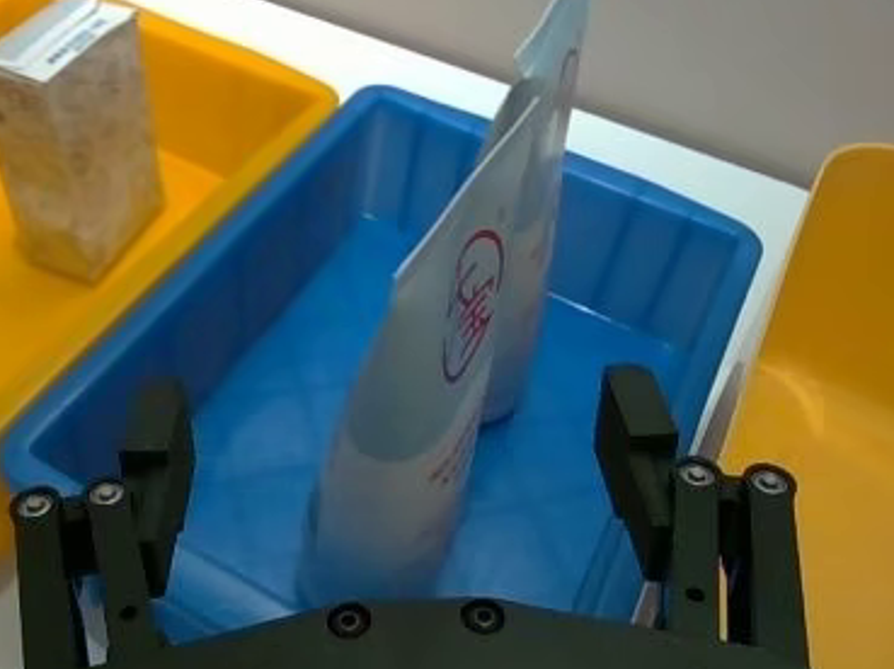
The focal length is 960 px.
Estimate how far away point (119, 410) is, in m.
0.303
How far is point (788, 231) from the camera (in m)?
0.487
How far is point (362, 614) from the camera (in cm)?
12.2
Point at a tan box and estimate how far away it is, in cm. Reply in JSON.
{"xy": [69, 134], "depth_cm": 35.1}
